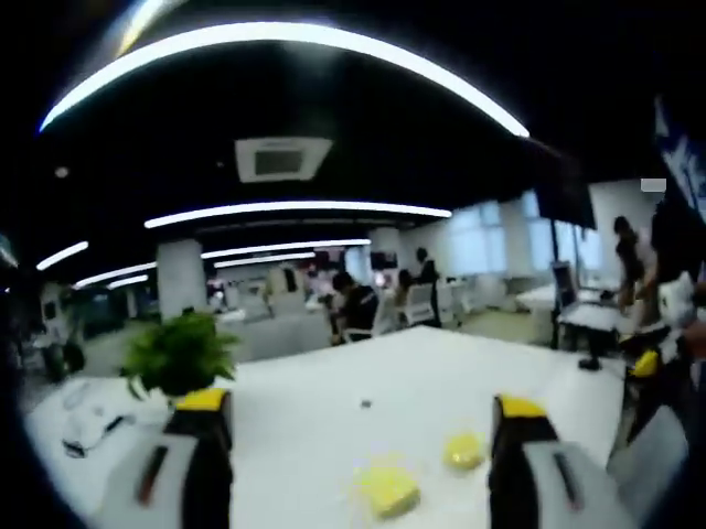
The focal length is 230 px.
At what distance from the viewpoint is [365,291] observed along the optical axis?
2348 millimetres

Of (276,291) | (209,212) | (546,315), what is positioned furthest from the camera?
(209,212)

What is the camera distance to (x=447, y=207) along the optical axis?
487.9 centimetres

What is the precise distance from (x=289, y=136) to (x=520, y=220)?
4063 millimetres

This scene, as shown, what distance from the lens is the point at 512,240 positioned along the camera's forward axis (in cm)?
367.7

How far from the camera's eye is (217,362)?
1.521 ft

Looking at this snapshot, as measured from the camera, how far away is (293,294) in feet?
8.434

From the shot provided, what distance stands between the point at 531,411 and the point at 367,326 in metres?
2.167

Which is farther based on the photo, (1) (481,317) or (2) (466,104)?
(1) (481,317)

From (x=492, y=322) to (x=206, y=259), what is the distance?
5.910 meters

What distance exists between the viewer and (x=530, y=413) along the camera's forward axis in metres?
0.069

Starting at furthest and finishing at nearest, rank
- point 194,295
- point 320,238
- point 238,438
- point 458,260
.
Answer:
point 320,238 → point 458,260 → point 194,295 → point 238,438

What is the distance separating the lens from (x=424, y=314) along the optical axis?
9.928ft

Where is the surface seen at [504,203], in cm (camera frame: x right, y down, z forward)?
(281.8, -168.2, 372.8)

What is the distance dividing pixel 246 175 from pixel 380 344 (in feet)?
7.531

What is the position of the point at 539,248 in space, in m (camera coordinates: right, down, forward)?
(3.173, -0.710, 3.194)

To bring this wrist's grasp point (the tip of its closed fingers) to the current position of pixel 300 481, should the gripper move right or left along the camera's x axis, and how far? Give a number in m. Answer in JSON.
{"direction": "left", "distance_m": 0.107}

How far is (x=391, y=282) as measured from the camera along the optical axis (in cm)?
387.1

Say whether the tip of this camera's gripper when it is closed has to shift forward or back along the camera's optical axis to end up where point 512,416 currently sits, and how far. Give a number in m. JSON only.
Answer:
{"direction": "back", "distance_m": 0.053}

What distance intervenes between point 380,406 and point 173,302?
480.8 cm

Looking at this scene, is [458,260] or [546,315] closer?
[546,315]

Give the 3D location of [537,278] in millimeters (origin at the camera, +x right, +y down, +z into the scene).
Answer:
(3075, -175, 3202)

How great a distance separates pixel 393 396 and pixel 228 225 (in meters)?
4.676

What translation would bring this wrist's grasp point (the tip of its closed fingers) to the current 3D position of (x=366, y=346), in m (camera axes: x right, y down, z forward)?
(0.024, 0.232, 0.970)

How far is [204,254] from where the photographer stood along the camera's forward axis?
4331 mm

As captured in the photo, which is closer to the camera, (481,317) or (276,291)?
(276,291)

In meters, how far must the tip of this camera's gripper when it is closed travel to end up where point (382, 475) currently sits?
0.280
